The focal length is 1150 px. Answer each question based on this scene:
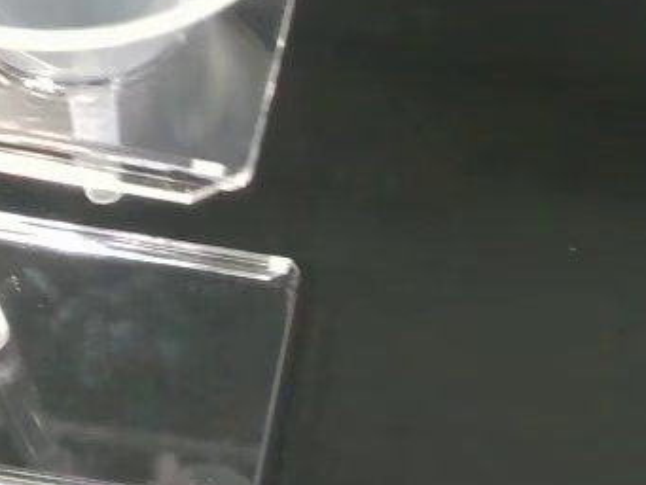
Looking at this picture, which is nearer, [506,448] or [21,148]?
[21,148]

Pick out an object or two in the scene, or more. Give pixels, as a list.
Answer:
- transparent funnel stand [129, 377]

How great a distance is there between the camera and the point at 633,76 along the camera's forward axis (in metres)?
0.47

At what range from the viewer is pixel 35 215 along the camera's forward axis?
1.398 ft

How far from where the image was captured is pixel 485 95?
0.46 meters

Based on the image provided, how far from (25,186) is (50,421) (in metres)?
0.10

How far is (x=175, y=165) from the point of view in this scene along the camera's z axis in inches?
8.92

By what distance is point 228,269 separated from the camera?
0.42m

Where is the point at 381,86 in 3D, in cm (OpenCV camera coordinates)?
(2.4, -6.3, 46.5)

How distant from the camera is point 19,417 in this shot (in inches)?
15.10

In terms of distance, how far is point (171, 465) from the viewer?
377mm

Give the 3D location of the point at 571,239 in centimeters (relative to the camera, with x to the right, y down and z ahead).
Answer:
(9.3, -0.1, 42.9)

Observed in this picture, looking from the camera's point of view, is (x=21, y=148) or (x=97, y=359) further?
(x=97, y=359)

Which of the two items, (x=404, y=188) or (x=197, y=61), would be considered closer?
(x=197, y=61)

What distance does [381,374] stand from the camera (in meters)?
0.40

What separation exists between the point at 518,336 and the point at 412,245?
0.05 meters

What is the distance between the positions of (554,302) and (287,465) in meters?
0.11

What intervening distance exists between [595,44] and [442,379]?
0.17 metres
